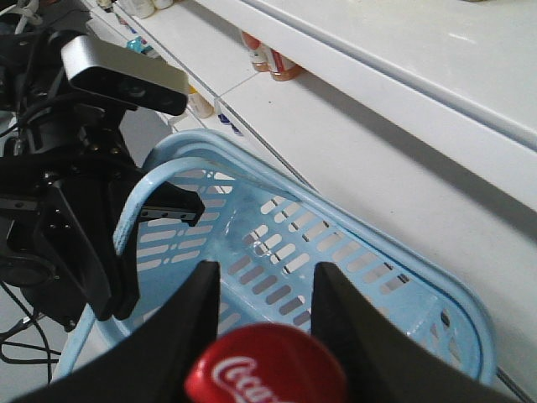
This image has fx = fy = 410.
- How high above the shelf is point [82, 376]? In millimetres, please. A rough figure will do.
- 404 mm.
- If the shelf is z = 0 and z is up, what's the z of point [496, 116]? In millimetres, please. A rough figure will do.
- 301 mm.
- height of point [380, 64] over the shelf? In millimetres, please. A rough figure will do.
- 298 mm.
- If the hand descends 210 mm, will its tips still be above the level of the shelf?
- Yes.
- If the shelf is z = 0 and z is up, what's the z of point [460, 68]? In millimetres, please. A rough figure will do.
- 302 mm.
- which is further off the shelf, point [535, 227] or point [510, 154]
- Point [510, 154].
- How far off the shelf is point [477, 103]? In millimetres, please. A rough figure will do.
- 302 mm.
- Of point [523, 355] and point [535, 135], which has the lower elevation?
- Point [523, 355].
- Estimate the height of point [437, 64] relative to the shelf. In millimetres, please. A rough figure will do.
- 301 mm.
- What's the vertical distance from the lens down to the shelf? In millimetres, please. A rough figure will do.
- 462 mm.
